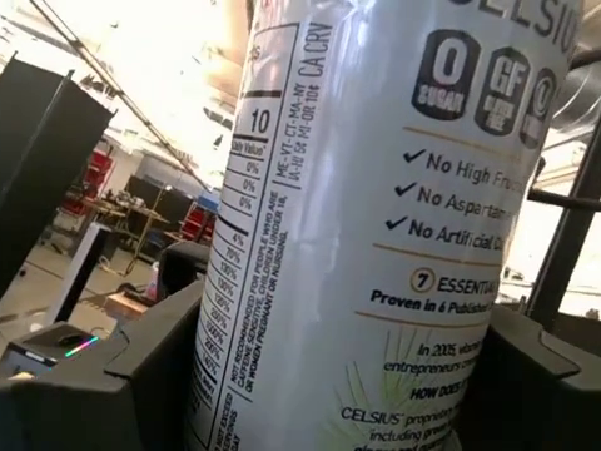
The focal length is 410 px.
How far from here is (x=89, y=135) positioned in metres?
2.84

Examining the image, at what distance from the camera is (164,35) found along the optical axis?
4440 mm

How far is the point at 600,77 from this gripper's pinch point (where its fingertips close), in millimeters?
2819

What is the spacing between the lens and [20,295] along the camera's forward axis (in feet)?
11.36

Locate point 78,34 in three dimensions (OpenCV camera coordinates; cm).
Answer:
(-244.5, -210.0, 434.1)

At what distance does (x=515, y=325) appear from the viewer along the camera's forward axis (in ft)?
0.26

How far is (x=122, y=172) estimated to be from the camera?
5.13 m

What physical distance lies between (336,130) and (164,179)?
5400mm

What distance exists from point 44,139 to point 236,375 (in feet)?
9.53

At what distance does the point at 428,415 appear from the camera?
6.7 cm

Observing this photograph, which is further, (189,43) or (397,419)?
(189,43)

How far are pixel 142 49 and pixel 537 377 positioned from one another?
519.6 centimetres

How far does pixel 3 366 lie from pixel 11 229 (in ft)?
4.47

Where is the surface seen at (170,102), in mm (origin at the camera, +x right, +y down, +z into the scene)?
(-1588, -1508, 4899)

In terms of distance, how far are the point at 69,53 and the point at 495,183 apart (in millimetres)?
5336

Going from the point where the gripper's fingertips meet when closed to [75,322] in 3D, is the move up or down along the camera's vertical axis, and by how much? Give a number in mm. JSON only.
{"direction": "down", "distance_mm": 738}

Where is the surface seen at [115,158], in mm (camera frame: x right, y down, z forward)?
(-2372, -859, 5102)

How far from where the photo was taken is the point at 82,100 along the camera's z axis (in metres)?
2.61

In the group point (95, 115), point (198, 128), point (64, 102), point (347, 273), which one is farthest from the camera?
point (198, 128)

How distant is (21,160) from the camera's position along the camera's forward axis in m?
2.36

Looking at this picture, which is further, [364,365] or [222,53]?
[222,53]

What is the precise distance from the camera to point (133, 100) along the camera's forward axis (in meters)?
4.77

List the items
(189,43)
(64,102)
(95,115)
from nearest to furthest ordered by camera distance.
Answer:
(64,102) → (95,115) → (189,43)

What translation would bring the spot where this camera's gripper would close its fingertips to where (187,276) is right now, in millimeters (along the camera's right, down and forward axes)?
(-54, 2, 63)

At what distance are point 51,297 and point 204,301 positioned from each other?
4.44m

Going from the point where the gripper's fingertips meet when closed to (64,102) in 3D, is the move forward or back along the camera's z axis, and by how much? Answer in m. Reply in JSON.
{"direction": "forward", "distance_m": 2.344}

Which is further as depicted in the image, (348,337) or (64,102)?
(64,102)
